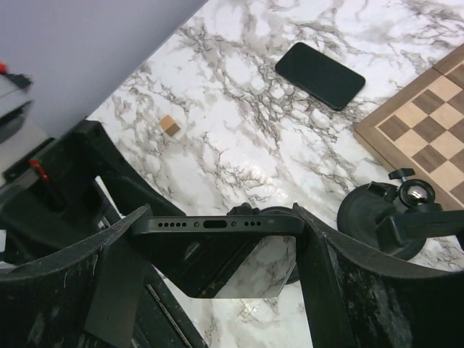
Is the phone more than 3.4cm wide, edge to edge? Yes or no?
yes
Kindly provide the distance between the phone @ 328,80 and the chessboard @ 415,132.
16.0cm
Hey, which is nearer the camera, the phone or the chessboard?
the chessboard
